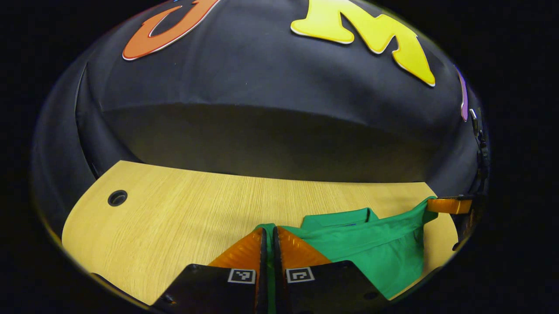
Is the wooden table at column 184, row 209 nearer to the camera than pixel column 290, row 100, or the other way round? Pixel column 290, row 100 is the nearer one.
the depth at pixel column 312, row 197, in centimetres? It's about 24.7 centimetres away.
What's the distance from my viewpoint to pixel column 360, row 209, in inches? 8.4 inches or so.
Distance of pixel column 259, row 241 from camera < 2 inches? no
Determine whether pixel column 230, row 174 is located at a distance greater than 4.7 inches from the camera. yes
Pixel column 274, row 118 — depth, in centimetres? Approximately 17.9 centimetres.
